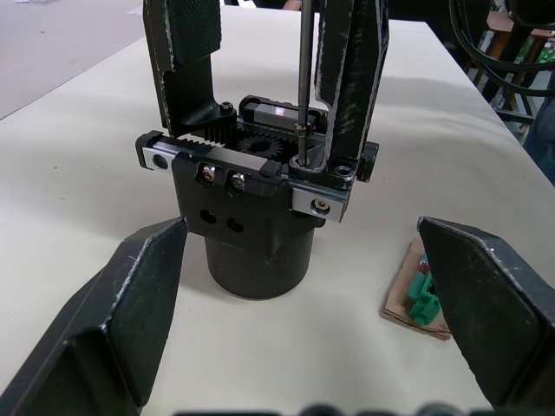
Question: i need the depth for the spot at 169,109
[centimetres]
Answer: 11.8 cm

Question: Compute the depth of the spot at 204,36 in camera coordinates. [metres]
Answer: 0.113 m

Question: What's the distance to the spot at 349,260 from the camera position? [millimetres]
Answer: 165 mm

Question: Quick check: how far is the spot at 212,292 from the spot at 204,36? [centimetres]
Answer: 10.1 cm

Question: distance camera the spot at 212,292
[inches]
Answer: 5.8 in

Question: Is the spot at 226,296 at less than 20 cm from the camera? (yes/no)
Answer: yes

